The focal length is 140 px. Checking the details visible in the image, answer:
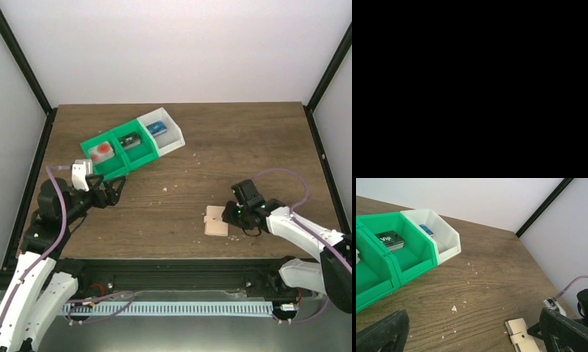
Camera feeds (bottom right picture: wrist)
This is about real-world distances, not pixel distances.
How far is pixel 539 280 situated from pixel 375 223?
70.6 centimetres

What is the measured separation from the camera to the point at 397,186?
492mm

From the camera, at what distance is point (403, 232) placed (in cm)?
41.2

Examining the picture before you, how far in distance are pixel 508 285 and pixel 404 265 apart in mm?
376

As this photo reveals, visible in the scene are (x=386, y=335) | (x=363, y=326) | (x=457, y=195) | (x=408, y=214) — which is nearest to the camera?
(x=386, y=335)

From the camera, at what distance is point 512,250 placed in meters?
0.777

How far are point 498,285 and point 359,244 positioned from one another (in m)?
0.428

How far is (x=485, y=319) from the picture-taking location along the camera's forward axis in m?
0.406

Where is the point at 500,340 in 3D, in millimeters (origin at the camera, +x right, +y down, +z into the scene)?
(75, 204, 386)

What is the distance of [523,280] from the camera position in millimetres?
636

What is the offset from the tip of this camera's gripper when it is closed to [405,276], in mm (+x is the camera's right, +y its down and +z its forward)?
(-155, -12, 228)

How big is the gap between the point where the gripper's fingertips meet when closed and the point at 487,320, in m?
0.337

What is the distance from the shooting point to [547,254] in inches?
33.25

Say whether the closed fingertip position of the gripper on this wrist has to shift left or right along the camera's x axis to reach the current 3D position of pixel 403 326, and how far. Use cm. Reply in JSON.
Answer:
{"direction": "left", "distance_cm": 4.5}

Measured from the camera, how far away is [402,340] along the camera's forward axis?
8.7 centimetres

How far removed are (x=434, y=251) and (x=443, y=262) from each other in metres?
0.084

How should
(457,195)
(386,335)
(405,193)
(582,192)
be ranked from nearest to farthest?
1. (386,335)
2. (405,193)
3. (457,195)
4. (582,192)

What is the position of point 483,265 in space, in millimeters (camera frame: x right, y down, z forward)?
(38, -3, 561)

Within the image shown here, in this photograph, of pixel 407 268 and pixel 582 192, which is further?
pixel 582 192

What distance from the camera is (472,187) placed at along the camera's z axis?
60.0cm

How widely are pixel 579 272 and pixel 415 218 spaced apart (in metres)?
0.794

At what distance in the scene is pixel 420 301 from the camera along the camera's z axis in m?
0.347

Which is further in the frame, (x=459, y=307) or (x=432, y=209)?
(x=432, y=209)

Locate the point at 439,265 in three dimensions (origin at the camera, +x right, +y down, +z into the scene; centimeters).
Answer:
(-10.8, -0.1, 44.9)

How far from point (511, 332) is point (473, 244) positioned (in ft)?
1.246

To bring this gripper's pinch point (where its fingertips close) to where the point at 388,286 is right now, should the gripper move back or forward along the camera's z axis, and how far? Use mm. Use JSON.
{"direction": "forward", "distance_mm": 199}

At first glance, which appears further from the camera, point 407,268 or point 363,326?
point 407,268
